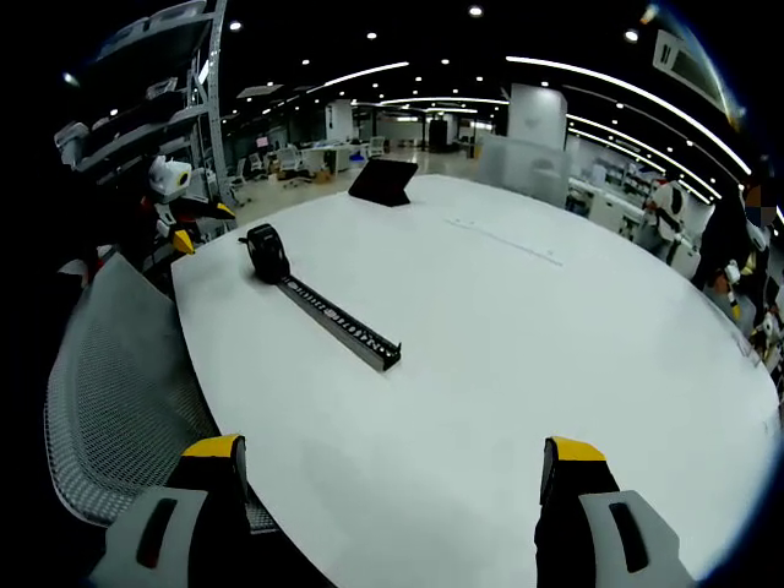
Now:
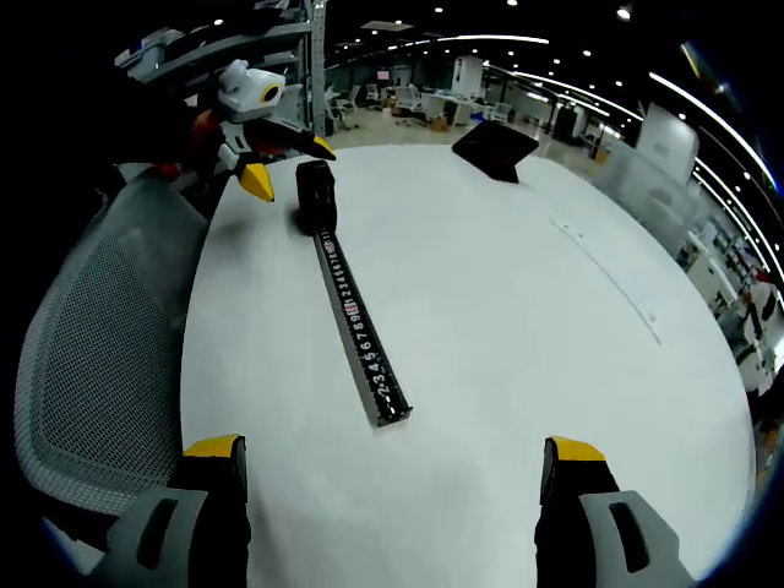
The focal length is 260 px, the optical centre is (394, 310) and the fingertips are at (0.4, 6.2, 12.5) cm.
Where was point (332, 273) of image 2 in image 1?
[306, 300]
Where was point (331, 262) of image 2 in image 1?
[300, 294]
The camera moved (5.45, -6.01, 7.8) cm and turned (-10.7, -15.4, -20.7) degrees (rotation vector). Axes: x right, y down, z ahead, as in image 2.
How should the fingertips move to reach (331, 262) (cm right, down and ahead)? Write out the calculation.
In image 1: (300, 294)
Lens distortion: small
With the camera's turn undone = (300, 294) rotated by (10.7, 15.4, 20.7) degrees = (390, 227)
Shift in x = 390 - 331 = 59 px
Pixels from centre = 390 - 394 = -4 px
Depth = (focal length · move right - pixels from centre · move ahead) / shift = (260 · 5.45 - (-4) · 7.8) / 59 = (1417 - (-31.2)) / 59 = 1448.2 / 59 = 24.5 cm
Right of the camera ≈ -6.1 cm
Down from the camera ≈ -4.7 cm
From the fingertips = (right, down, depth) - fingertips = (-6.1, -4.7, 24.5) - (0.4, 6.2, 12.5) = (-6.5, -10.9, 12.0) cm
Between the fingers? no
